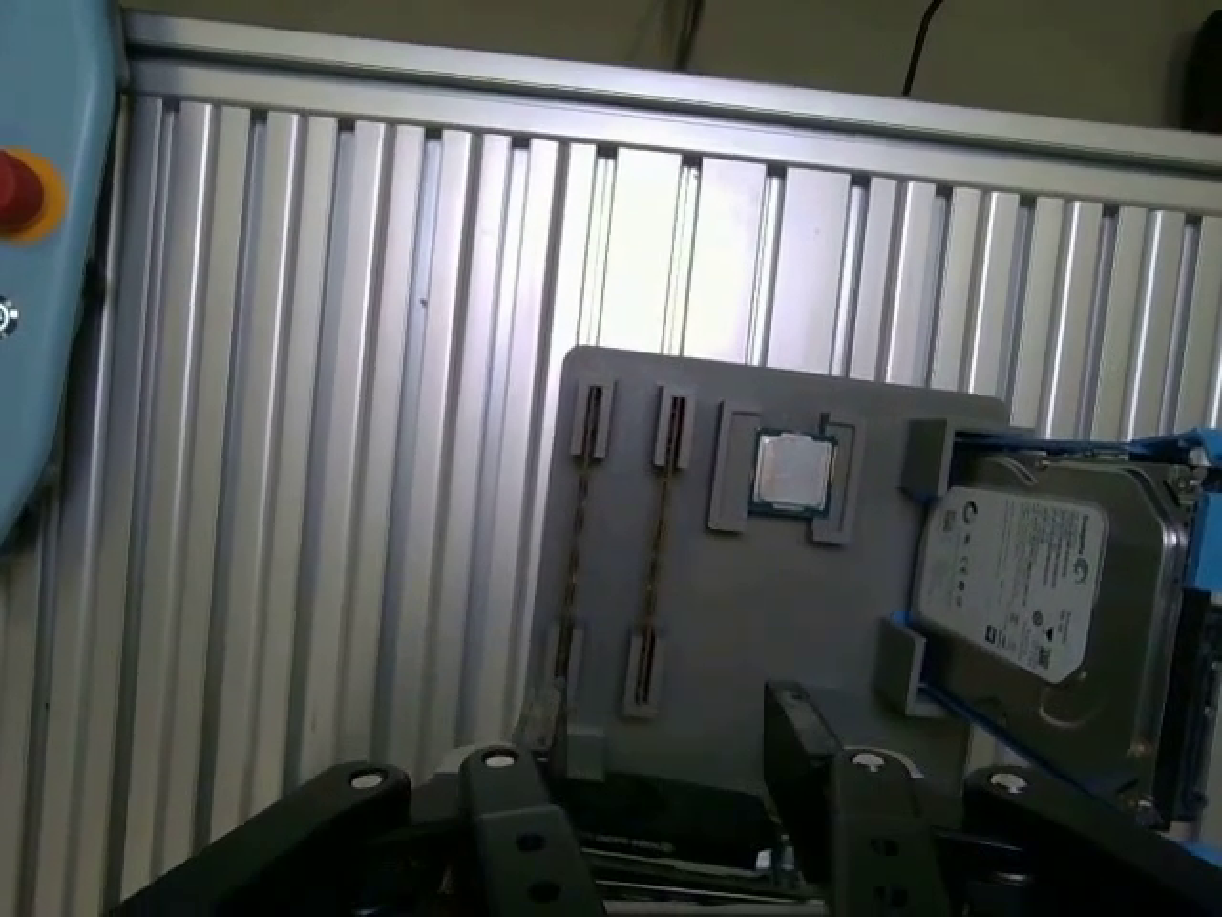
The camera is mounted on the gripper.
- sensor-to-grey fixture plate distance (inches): 13.7
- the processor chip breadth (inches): 1.4
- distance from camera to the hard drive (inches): 9.9
